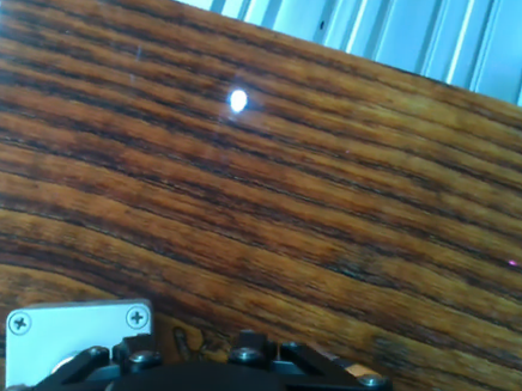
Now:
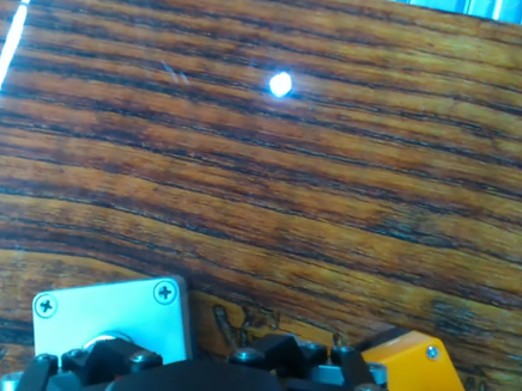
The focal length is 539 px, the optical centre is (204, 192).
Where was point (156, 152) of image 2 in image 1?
[130, 176]
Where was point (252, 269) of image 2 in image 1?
[212, 295]
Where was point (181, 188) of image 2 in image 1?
[152, 212]
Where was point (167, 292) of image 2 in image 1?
[138, 317]
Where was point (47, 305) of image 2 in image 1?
[21, 322]
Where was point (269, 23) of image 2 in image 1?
[247, 65]
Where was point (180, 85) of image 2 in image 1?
[159, 114]
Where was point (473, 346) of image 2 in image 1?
[407, 380]
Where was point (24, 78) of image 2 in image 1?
[5, 91]
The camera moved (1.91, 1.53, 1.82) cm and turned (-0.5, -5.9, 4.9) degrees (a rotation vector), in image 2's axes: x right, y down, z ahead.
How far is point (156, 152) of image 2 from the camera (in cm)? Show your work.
Match in image 1: (130, 176)
Lens distortion: small
With the camera's turn undone = (130, 176) rotated by (0.5, 5.9, -4.9) degrees = (185, 175)
Disparity in x = 185 - 156 = 29 px
Pixels from centre = 185 - 204 = -19 px
Depth = (focal length * move right - pixels from centre * move ahead) / disparity = (539 * 1.91 - (-19) * 1.82) / 29 = (1029.49 - (-34.58)) / 29 = 1064.07 / 29 = 36.7 cm
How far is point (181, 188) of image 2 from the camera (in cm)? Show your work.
Match in image 1: (152, 212)
Lens distortion: small
With the camera's turn undone = (152, 212) rotated by (0.5, 5.9, -4.9) degrees = (209, 209)
Disparity in x = 209 - 181 = 28 px
Pixels from centre = 209 - 204 = 5 px
Depth = (focal length * move right - pixels from centre * move ahead) / disparity = (539 * 1.91 - 5 * 1.82) / 28 = (1029.49 - 9.1) / 28 = 1020.39 / 28 = 36.4 cm
